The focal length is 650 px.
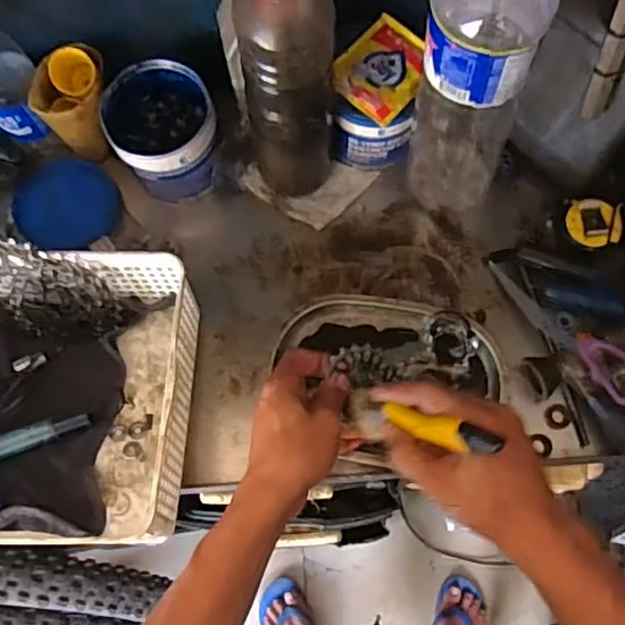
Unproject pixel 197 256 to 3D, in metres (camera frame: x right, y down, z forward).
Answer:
(-0.118, -0.056, 0.687)

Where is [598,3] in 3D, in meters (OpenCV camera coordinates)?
(0.245, -0.262, 0.556)

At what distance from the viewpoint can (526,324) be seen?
0.622 metres

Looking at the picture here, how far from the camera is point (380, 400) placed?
467mm

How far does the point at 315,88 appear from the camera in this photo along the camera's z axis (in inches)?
20.84

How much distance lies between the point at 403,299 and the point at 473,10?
0.891 ft

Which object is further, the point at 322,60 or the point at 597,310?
the point at 597,310

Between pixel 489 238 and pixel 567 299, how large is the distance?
0.369 feet

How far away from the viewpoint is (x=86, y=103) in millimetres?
627

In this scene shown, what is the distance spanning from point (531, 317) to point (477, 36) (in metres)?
0.269

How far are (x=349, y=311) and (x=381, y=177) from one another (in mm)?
159

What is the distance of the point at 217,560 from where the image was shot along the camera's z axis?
41.4cm

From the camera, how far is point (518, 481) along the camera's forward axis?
409 mm

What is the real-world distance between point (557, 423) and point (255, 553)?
0.317 meters

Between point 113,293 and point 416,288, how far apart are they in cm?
28.8

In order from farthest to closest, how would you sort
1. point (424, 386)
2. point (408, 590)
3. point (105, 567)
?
point (408, 590) > point (105, 567) > point (424, 386)

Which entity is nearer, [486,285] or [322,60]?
[322,60]

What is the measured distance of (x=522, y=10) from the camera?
0.465 metres

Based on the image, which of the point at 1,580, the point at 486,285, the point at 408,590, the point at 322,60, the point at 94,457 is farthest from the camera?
the point at 408,590

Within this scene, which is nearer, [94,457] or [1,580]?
[94,457]

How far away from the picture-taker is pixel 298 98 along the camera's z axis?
1.740 ft

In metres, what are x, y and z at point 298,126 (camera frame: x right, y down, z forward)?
(-0.010, -0.154, 0.557)

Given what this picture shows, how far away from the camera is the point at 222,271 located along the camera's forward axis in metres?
0.678
